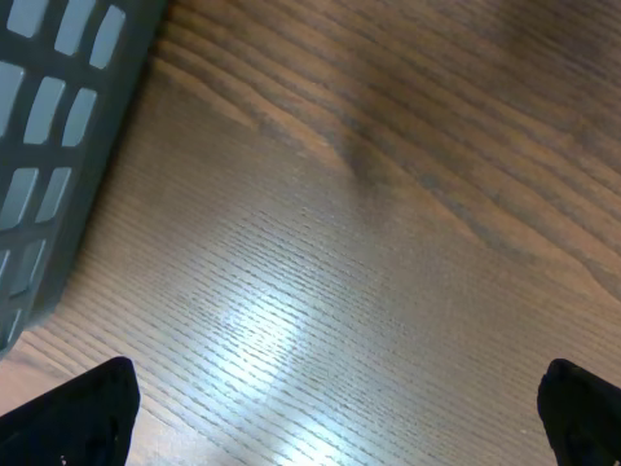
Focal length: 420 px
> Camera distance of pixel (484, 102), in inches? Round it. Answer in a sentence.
The depth of pixel (484, 102) is 8in.
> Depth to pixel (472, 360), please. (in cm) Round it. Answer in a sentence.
The estimated depth of pixel (472, 360) from the camera is 23cm.
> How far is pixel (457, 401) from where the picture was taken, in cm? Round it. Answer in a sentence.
The distance from the camera to pixel (457, 401) is 23cm.
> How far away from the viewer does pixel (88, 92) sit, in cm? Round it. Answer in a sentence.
The distance from the camera to pixel (88, 92) is 19cm.
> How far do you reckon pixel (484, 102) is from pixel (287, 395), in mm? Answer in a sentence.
Pixel (484, 102) and pixel (287, 395) sit about 195mm from each other.
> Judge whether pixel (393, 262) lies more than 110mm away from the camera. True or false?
True
